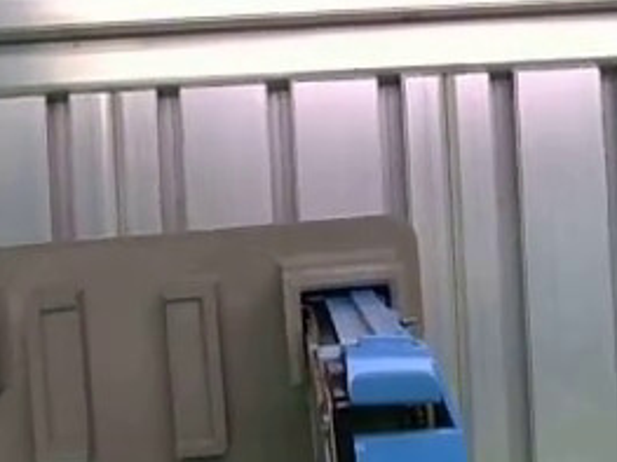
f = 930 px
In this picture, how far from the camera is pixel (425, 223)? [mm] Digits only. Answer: 332
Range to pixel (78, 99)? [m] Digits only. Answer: 0.33
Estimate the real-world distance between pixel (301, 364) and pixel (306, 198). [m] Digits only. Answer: 0.06
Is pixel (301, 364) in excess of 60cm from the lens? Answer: No
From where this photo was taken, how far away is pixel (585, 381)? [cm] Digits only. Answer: 34
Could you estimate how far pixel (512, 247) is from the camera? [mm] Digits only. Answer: 336
